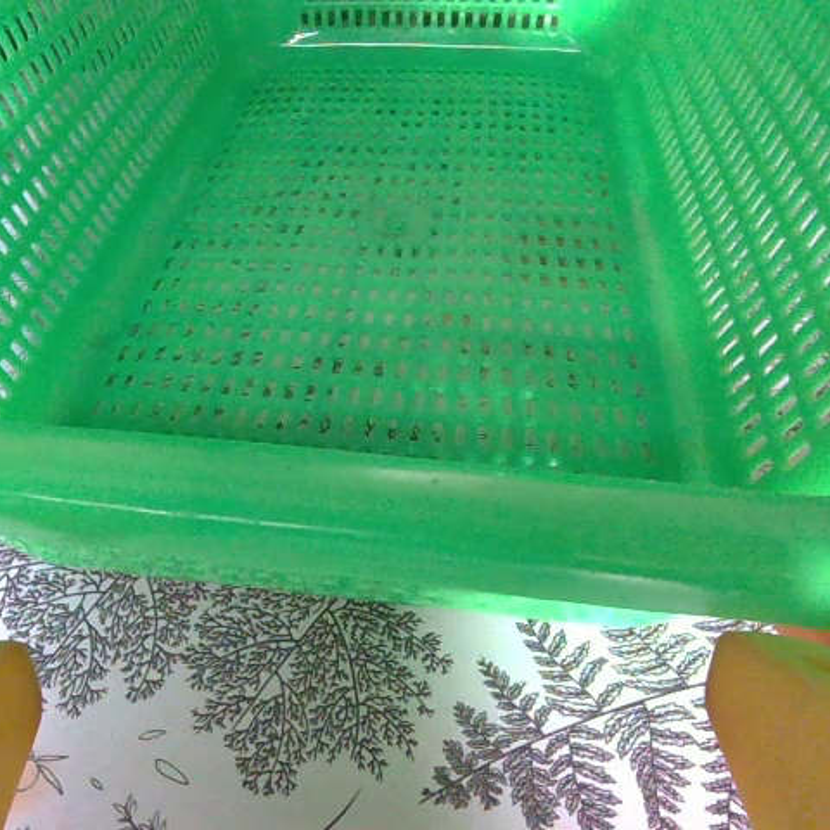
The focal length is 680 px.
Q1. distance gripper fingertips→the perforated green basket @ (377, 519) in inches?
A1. 1.2 inches

